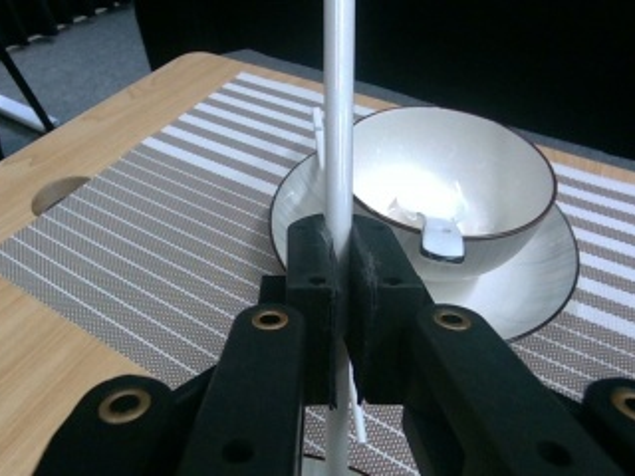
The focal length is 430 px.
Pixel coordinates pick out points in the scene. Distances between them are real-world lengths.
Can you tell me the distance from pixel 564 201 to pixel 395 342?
0.30m

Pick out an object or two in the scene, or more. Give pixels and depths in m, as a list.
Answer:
- chopstick (340,129): 0.099 m
- white spoon (443,237): 0.178 m
- matching plate (528,288): 0.252 m
- placemat (133,248): 0.282 m
- white bowl (455,169): 0.273 m

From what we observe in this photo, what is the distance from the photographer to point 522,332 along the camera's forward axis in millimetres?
214

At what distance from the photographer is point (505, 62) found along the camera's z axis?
1111mm

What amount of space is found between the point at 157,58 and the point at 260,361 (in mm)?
1456

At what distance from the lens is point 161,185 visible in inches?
12.85

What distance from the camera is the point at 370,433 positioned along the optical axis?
0.21 metres

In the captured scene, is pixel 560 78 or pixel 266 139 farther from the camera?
pixel 560 78

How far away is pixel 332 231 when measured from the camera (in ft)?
0.35

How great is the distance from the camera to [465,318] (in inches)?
2.92

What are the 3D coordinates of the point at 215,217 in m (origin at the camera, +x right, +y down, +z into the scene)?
(-0.073, -0.015, 0.304)

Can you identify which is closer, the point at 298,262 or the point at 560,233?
the point at 298,262

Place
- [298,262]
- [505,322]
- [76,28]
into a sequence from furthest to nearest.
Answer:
[76,28]
[505,322]
[298,262]

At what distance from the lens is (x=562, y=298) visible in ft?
0.75

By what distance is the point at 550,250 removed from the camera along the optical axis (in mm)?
262

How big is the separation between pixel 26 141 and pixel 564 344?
1.57 m

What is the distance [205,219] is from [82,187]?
10.7cm

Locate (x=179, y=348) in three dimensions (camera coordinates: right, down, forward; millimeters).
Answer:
(-76, 61, 234)
